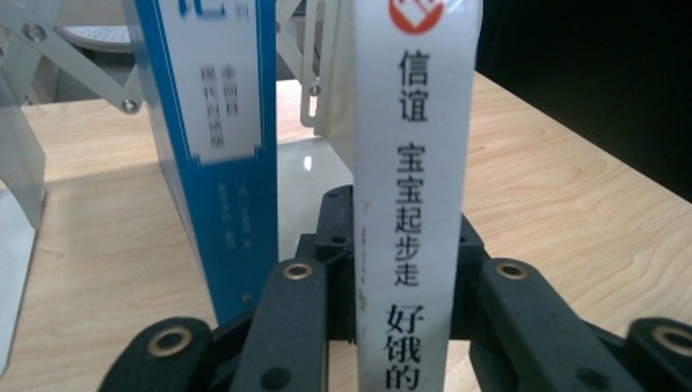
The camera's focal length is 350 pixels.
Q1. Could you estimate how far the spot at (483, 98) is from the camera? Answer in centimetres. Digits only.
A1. 44.4

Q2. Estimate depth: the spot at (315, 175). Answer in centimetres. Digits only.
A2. 28.5

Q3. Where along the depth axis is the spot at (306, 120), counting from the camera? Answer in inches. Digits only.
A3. 12.2

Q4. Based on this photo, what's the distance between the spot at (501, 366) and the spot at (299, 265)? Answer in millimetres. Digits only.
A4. 45

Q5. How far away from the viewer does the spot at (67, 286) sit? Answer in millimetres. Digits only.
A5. 191

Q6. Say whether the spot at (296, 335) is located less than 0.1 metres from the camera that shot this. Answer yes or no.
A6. Yes

